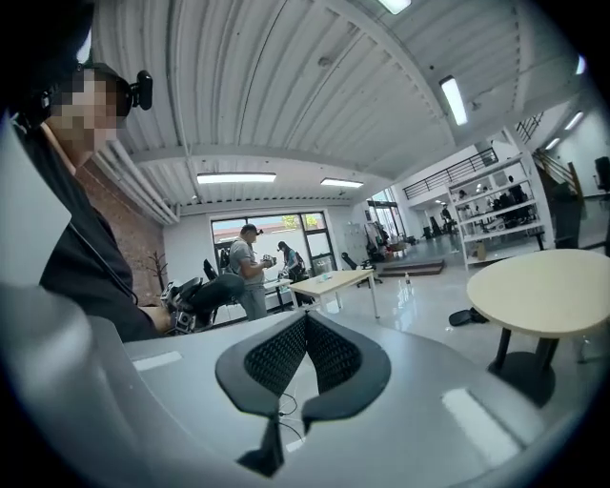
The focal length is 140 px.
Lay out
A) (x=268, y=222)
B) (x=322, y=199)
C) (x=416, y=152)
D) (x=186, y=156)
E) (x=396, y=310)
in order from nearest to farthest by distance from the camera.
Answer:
(x=186, y=156)
(x=396, y=310)
(x=416, y=152)
(x=268, y=222)
(x=322, y=199)

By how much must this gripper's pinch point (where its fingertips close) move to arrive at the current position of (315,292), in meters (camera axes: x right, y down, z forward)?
(0.097, 0.512, 1.454)

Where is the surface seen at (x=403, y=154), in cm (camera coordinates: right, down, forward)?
(227.6, -205.5, 269.7)

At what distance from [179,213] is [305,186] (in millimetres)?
3092

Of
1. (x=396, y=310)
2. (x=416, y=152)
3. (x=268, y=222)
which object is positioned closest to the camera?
(x=396, y=310)

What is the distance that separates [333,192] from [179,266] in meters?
4.617

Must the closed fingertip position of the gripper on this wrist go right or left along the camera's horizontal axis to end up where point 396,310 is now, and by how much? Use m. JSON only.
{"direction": "right", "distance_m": 1.421}

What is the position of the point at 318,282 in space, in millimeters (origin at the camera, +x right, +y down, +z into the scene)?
(169, 583, 2004)

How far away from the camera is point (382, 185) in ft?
13.093

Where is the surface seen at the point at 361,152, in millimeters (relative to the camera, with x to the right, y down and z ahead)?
(1095, -1803, 2498)

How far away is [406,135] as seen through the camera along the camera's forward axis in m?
2.039

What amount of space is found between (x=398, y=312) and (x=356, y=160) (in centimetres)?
302.2

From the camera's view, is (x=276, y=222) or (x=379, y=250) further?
(x=379, y=250)

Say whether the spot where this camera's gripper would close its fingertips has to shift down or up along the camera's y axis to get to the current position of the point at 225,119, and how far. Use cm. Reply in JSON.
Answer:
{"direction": "up", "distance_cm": 148.0}

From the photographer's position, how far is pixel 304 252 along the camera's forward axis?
176.42 inches

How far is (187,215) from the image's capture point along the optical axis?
284.8cm

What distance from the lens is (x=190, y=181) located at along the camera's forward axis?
2.050 metres

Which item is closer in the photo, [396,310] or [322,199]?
[396,310]

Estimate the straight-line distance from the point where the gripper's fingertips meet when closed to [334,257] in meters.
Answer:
4.932

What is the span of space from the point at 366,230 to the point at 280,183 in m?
3.605

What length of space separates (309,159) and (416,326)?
2933mm

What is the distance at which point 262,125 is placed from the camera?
4.917 ft

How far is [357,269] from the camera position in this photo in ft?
12.088

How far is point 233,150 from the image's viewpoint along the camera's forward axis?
1660mm

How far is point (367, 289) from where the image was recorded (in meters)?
3.325

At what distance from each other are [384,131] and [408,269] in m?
3.417

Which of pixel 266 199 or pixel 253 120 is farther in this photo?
pixel 266 199
